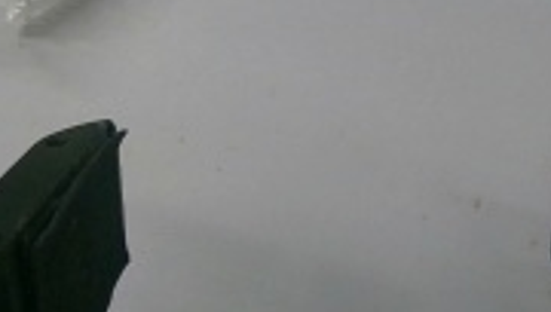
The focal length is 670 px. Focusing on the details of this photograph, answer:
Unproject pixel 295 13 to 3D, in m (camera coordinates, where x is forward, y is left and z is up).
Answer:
(0.197, -0.006, 0.042)

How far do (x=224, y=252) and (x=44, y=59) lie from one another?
96 mm

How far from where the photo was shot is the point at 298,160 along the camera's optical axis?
0.159m

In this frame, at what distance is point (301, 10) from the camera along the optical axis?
0.198 meters

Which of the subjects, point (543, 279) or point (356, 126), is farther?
point (356, 126)

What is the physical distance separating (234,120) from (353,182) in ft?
0.122

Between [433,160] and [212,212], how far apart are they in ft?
0.170

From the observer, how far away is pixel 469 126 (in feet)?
0.518

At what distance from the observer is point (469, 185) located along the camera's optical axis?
14.7 centimetres

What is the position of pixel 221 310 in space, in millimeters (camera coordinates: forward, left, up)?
(136, 11, -31)

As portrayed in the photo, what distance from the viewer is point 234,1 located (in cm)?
20.6

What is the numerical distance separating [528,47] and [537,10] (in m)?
0.016

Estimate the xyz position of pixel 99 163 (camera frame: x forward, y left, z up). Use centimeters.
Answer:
(8.6, 2.3, -0.1)

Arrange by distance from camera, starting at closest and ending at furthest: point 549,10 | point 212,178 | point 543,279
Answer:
point 543,279, point 212,178, point 549,10

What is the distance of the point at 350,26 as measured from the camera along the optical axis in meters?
0.189

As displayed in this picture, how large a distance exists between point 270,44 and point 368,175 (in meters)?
0.056

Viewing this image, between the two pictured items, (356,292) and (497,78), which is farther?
(497,78)

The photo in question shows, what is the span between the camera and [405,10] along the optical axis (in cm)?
19.0

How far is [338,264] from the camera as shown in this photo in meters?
0.139

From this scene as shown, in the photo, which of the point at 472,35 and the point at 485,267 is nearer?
the point at 485,267

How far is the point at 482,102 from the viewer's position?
0.532ft

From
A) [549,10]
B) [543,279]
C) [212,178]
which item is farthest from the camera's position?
[549,10]

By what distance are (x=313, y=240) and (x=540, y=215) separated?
4.8 cm
